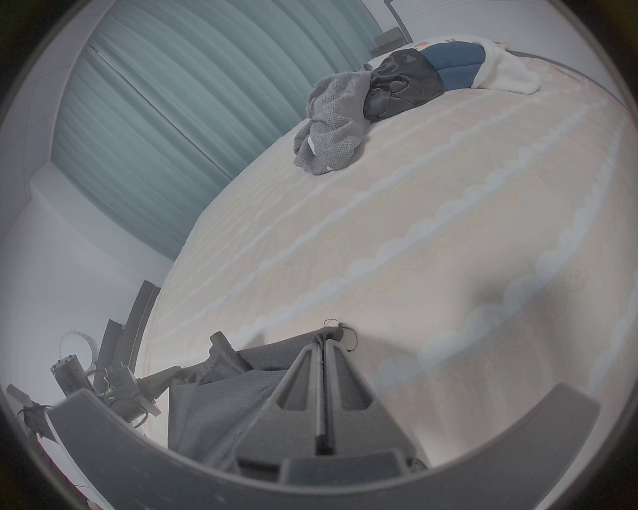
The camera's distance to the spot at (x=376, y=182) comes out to 7.0 in.
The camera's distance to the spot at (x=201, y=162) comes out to 47.9 in.
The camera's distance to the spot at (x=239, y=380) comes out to 4.7 in.
